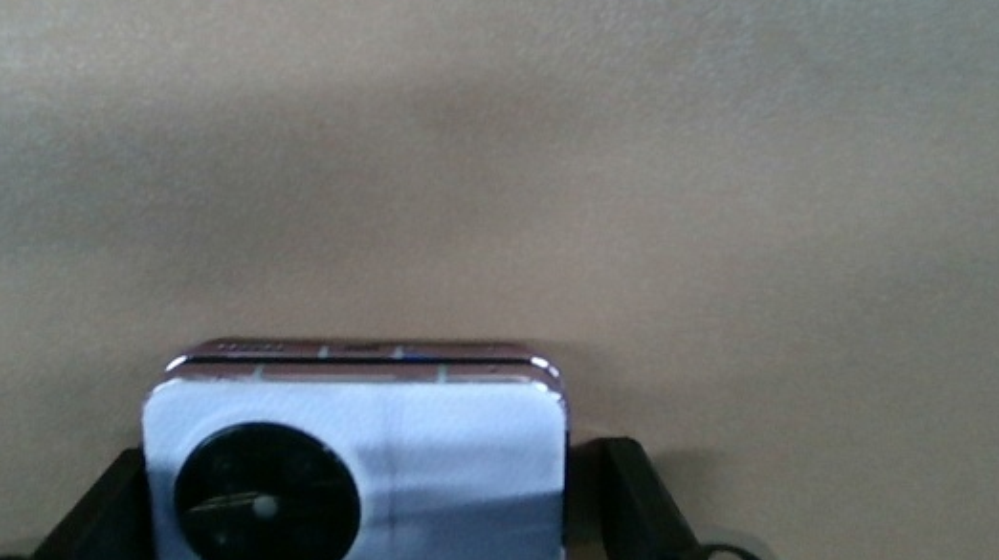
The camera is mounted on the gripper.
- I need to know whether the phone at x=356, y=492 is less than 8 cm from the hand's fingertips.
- Yes
